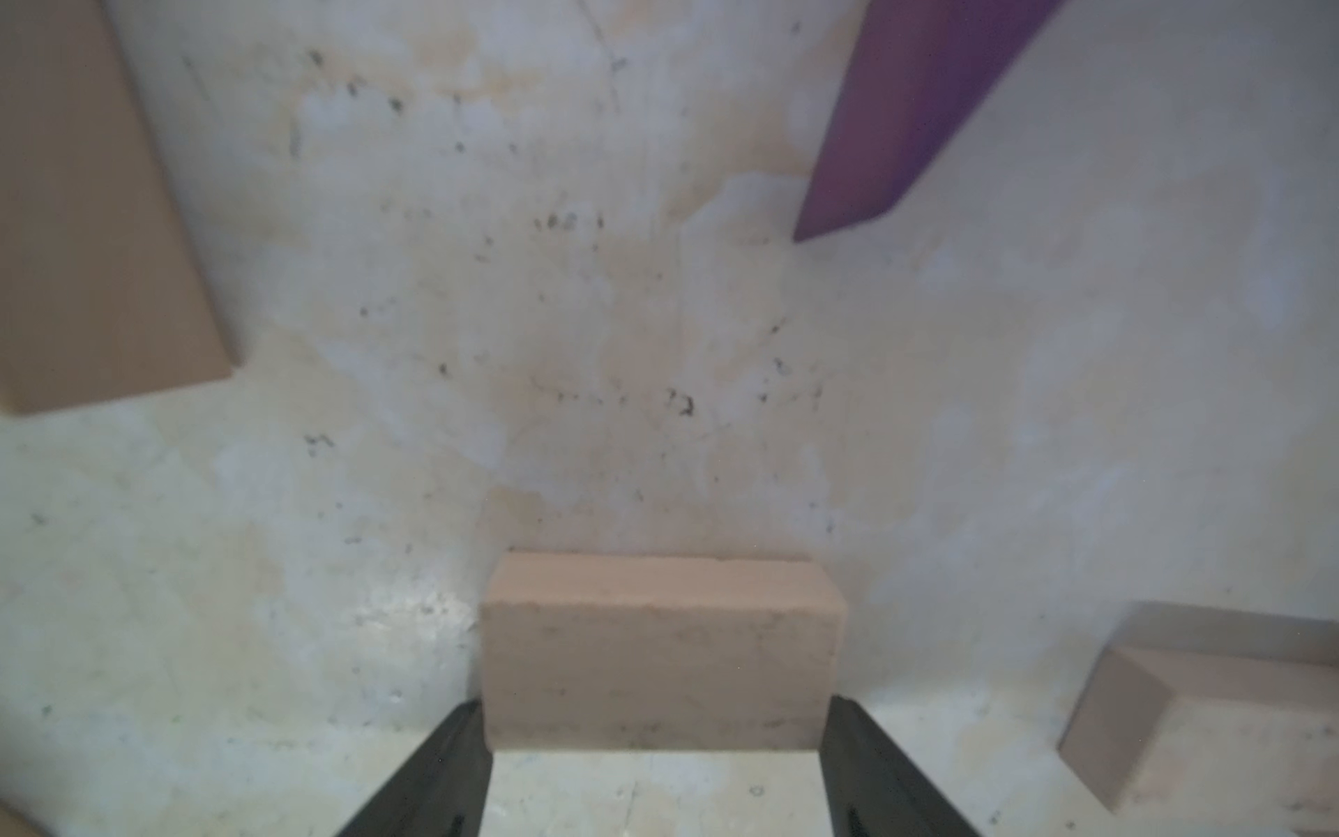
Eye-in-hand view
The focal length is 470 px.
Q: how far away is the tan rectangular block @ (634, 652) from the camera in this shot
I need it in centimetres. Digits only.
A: 7.2
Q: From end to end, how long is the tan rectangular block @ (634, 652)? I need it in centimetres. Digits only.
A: 5.6
